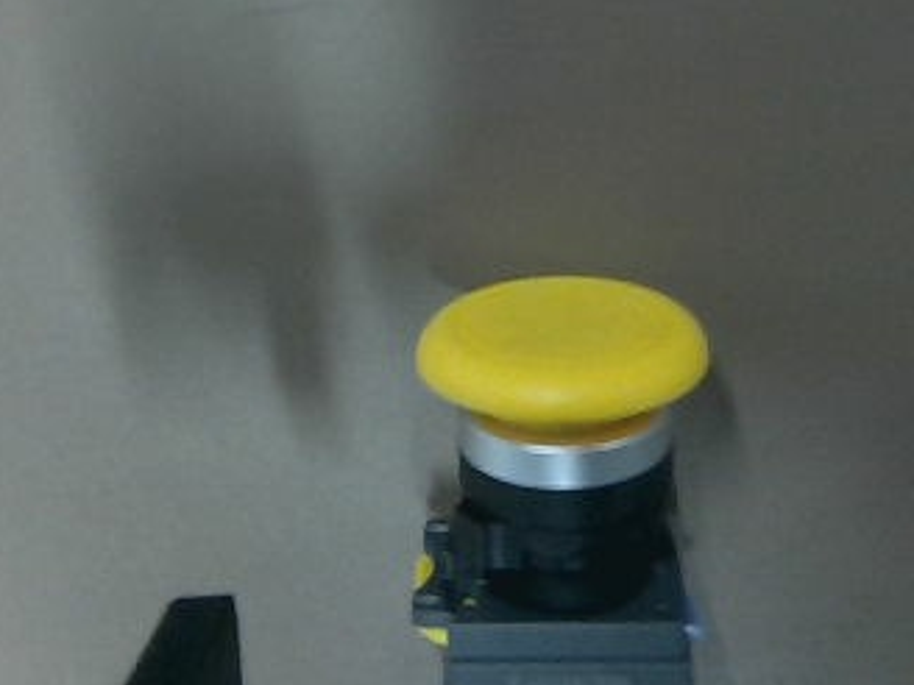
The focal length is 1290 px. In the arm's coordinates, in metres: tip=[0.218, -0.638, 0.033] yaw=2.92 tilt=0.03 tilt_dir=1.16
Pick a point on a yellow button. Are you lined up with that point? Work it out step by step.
Yellow button: at (544, 352)
Spot straight below the gripper: (619, 587)
Error right in the picture: about -0.009 m
Error up in the picture: about 0.033 m
Picture right, in the arm's axes = (cos(yaw), sin(yaw)) = (cos(2.92), sin(2.92)) = (-0.976, 0.220)
Picture up, in the arm's axes = (-sin(yaw), cos(yaw)) = (-0.220, -0.976)
Move = error right * picture right + error up * picture up = -0.009 * (-0.976, 0.220) + 0.033 * (-0.220, -0.976) = (0.002, -0.034) m
Goal = tip + move = (0.218, -0.638) + (0.002, -0.034) = (0.220, -0.672) m
Length of the move = sqrt(0.002^2 + (-0.034)^2) = 0.034 m
Lined up (within 0.02 m)? 0.034 >= 0.02, so no
